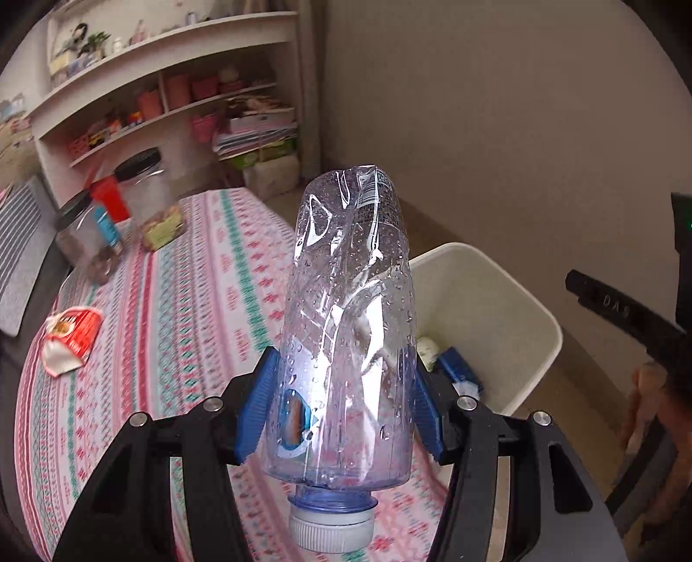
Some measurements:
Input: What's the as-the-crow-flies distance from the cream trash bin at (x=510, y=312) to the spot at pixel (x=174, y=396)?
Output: 44.4 cm
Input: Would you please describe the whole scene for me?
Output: A black gripper with blue pads holds a crumpled clear plastic bottle with its white cap pointing down. Behind it are a table with a striped, patterned cloth, a crushed red and white container and two clear jars with dark lids, with a cream bin holding a few items to the right. Shelves filled with pots and other items stand in the background, and part of a hand and a black device can be seen at the right edge.
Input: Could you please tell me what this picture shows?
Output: A gripper is holding a clear, empty plastic bottle upside down near a table with a patterned cloth and an open bin.
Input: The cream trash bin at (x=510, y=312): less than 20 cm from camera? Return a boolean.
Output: false
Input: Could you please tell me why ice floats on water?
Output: Ice floats because it is less dense than liquid water.
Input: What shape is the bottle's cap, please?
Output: A short, round cylinder
